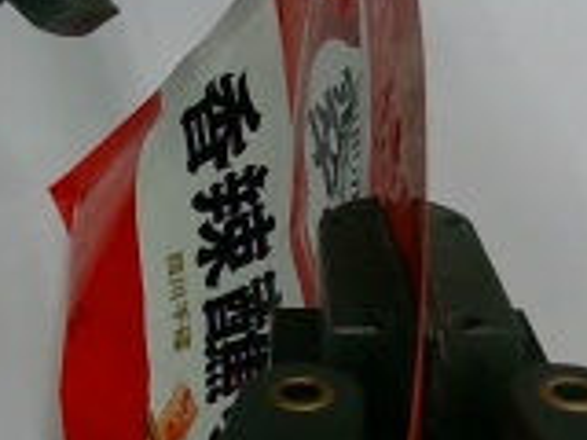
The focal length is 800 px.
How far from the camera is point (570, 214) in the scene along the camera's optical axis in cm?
32.1

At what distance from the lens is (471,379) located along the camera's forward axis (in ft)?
0.252

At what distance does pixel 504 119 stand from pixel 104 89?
0.165 meters

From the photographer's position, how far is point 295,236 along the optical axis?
0.161 m

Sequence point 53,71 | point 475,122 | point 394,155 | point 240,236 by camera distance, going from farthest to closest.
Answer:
point 475,122, point 53,71, point 240,236, point 394,155

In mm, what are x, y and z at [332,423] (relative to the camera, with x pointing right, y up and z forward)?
(3, -17, 67)

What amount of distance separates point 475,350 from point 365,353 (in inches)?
0.42

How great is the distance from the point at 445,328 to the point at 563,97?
11.65 inches

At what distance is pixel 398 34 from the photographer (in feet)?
0.294

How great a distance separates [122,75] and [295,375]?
25.6cm

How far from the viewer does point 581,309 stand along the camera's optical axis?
0.304 metres

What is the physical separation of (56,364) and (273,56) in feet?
0.472

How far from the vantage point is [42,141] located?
294mm

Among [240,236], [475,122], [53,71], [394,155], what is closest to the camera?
[394,155]

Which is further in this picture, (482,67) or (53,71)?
(482,67)

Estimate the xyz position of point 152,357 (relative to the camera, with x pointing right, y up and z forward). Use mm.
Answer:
(-37, -36, 211)

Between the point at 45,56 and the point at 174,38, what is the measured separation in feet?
0.165

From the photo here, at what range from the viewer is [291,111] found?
16.2cm

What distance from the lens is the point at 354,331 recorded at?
0.259 ft

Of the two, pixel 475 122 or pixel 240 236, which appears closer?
pixel 240 236

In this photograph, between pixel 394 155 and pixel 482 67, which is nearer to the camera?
pixel 394 155

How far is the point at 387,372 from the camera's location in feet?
0.262

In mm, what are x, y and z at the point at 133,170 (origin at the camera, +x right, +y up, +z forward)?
(-44, 14, 223)
